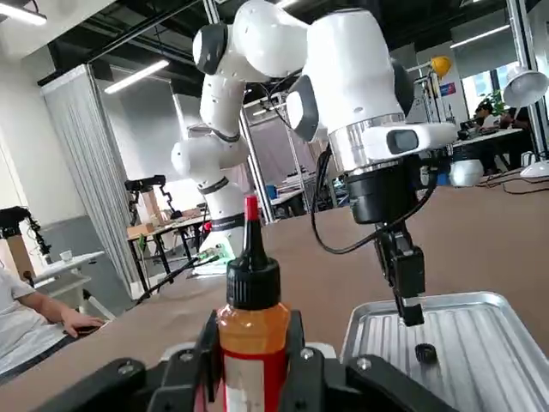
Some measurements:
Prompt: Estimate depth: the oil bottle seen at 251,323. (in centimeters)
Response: ~12.4 centimeters

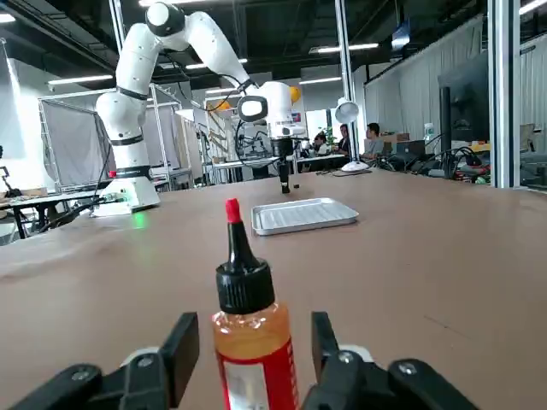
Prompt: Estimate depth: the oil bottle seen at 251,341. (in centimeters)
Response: ~12.5 centimeters

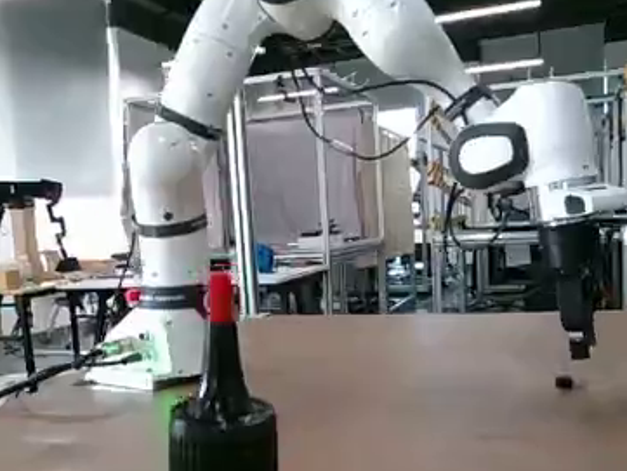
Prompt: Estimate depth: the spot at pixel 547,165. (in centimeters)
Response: ~81.7 centimeters

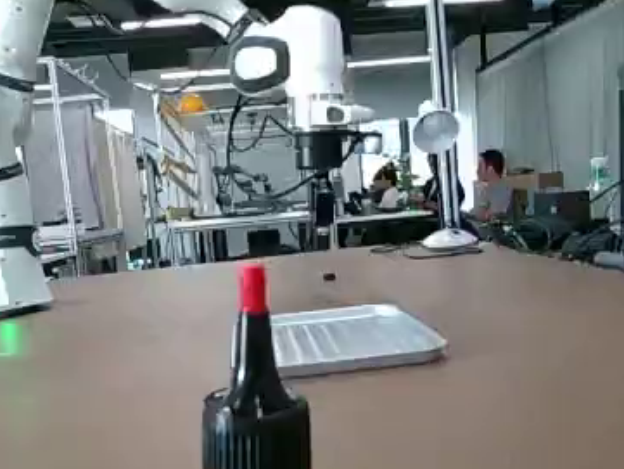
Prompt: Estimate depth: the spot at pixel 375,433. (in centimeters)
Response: ~42.9 centimeters

